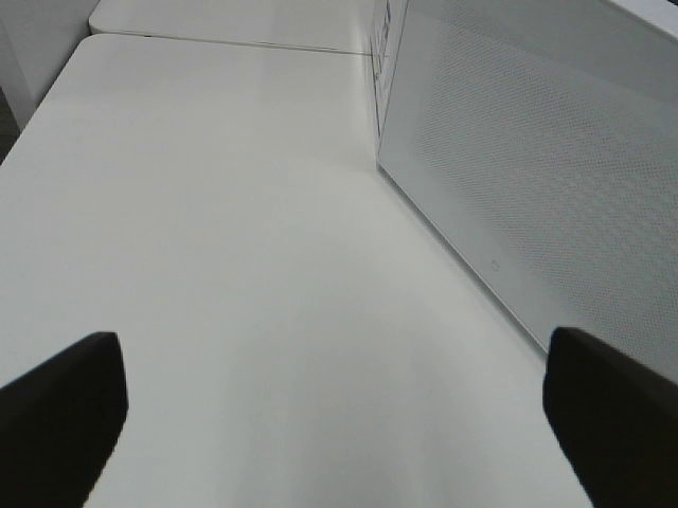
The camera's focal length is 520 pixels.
[INFO] the surface at x=274, y=212 distance from lens: 48.2 cm
[INFO] further back: the surface at x=107, y=357 or the surface at x=358, y=143: The surface at x=358, y=143
[INFO] the surface at x=458, y=266 depth from viewpoint: 45.8 cm
[INFO] the surface at x=198, y=279 depth (from camera): 42.3 cm
[INFO] the surface at x=359, y=203 camera range: 50.0 cm
[INFO] the surface at x=480, y=276 camera depth: 45.0 cm
